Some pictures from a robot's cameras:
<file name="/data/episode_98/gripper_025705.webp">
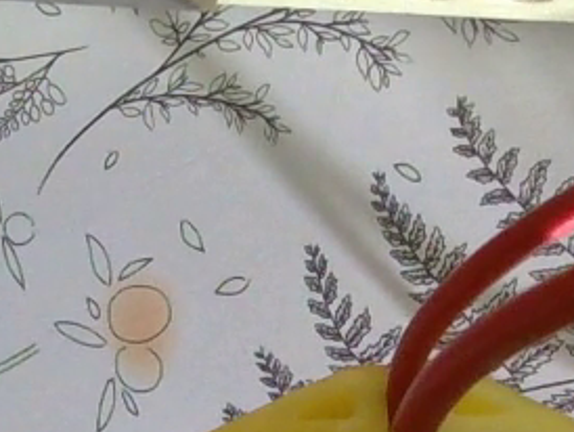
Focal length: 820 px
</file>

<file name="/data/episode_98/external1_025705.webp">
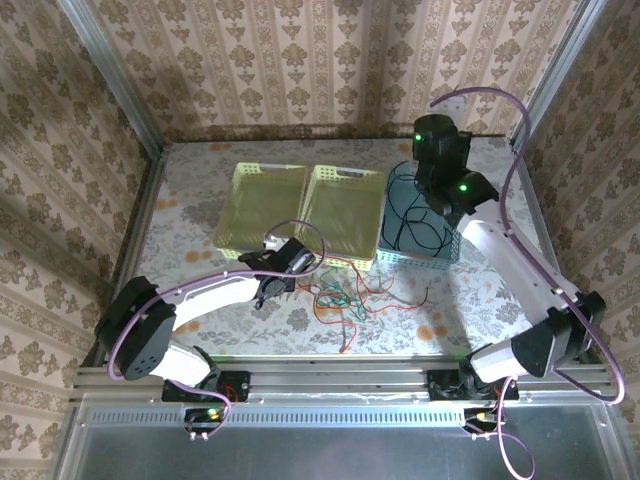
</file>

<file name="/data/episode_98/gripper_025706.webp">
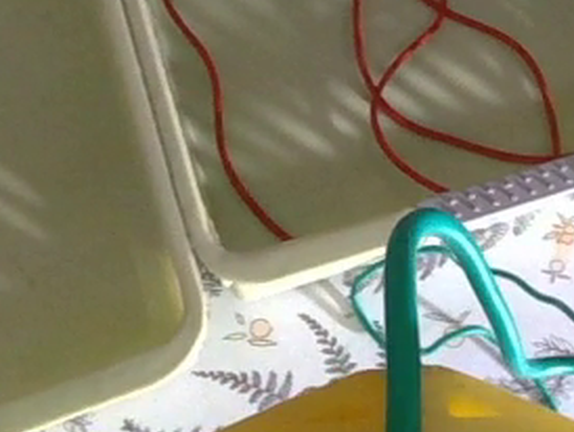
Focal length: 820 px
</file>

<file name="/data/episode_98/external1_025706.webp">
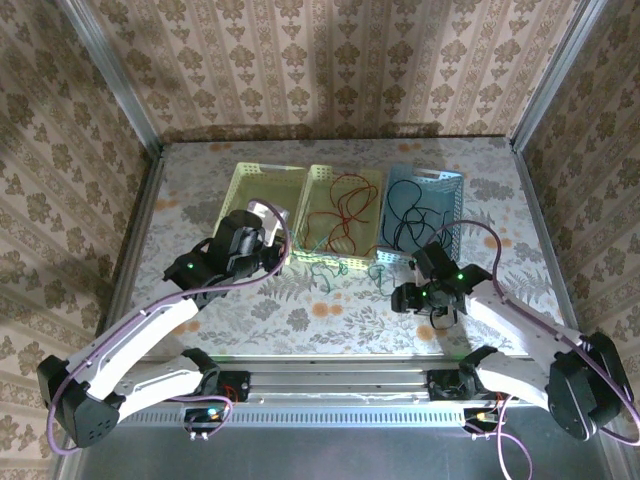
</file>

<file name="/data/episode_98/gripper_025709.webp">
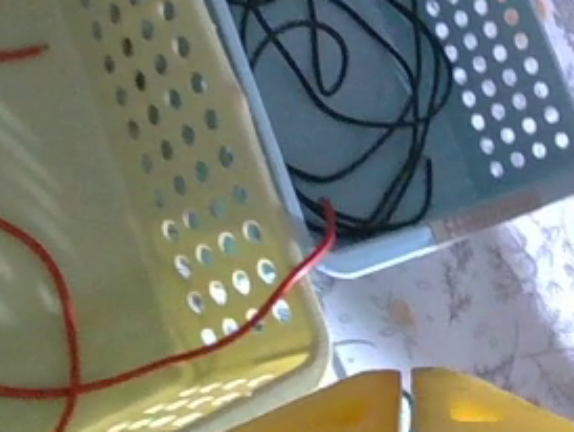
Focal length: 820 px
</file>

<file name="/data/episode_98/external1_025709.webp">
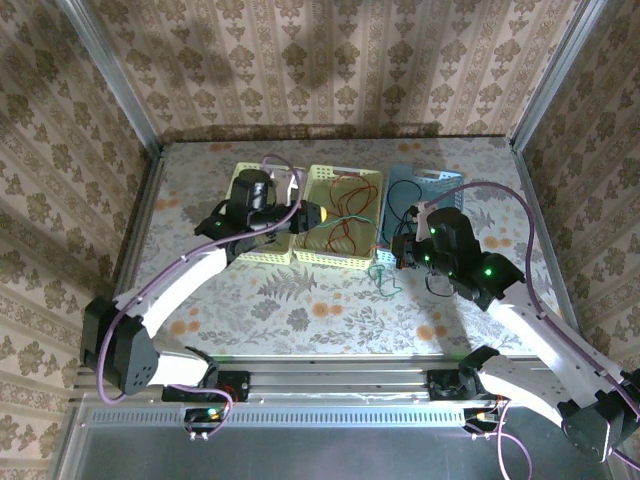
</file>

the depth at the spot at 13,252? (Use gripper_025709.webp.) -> 31.9 cm
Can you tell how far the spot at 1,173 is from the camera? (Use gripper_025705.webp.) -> 17.0 cm
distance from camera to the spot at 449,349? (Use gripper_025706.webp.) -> 30.6 cm
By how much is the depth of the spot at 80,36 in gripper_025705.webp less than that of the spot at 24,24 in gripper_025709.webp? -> 18.1 cm
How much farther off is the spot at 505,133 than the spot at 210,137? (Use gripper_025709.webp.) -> 14.9 cm
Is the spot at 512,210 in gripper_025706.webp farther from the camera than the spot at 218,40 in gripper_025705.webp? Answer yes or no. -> yes
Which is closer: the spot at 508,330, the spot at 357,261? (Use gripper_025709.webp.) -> the spot at 357,261
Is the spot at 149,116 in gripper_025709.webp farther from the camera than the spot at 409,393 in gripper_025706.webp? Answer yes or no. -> yes
